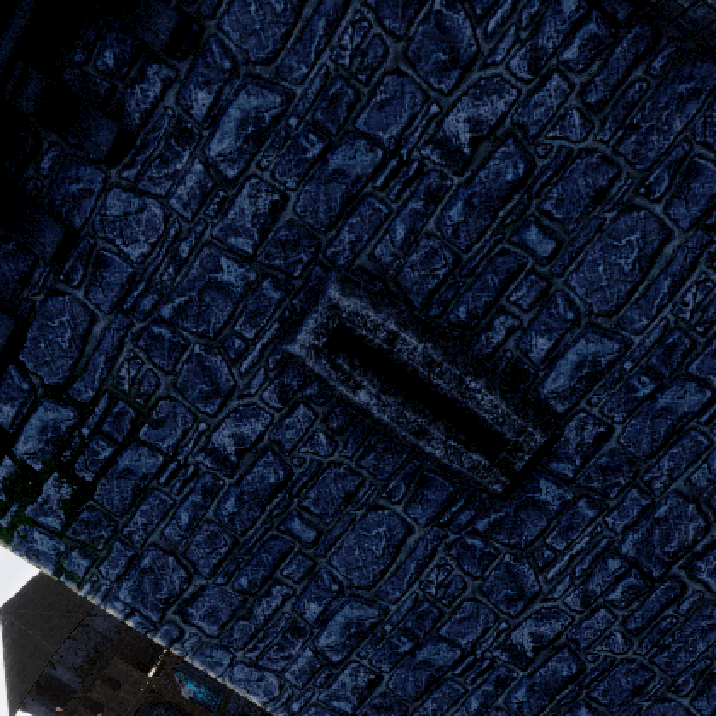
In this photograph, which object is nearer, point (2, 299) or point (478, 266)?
point (478, 266)

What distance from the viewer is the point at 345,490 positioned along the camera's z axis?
208 inches

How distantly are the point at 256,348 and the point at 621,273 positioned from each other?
10.7 ft

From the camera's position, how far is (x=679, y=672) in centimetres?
542

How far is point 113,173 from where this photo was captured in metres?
4.79

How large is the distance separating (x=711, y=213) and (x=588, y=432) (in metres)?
2.10

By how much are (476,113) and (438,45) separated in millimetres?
600

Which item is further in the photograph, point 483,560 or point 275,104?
point 483,560

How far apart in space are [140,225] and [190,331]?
1.01 m

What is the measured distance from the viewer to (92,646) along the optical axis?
3985cm

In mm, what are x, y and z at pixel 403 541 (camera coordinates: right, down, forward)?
(448, 1802, 5352)

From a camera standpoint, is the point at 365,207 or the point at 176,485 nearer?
the point at 365,207

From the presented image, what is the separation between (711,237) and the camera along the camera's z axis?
448cm

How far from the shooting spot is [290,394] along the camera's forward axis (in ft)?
16.8

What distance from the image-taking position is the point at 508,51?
14.1 feet

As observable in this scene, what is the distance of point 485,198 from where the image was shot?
180 inches

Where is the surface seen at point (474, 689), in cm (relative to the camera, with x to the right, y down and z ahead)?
(123, 347, 567)

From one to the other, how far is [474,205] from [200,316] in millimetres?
2622

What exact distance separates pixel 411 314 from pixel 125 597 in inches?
166

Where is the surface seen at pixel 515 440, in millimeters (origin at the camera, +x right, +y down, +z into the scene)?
(1394, 728, 4776)

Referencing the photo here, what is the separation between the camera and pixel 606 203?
4495mm
